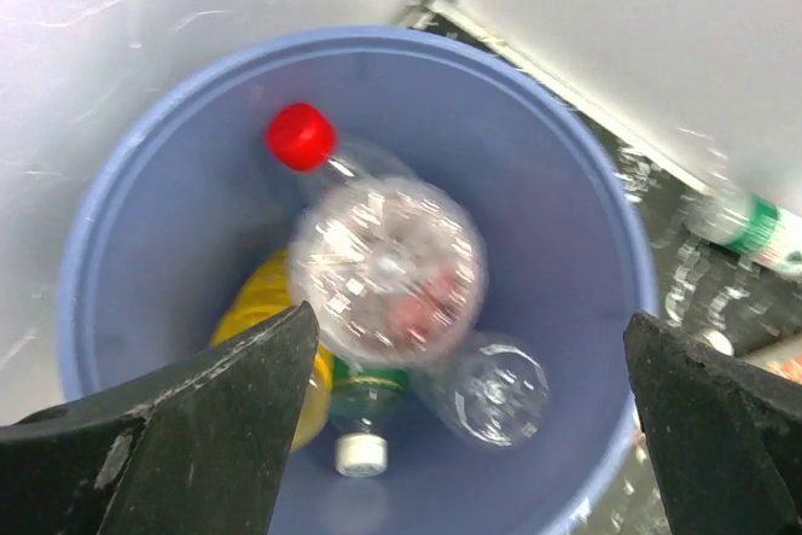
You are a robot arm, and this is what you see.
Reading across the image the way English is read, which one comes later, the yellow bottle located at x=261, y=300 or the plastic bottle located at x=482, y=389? the plastic bottle
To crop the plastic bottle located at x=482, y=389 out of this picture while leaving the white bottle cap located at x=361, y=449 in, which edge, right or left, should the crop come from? right
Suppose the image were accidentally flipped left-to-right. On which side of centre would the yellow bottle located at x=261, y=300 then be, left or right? right
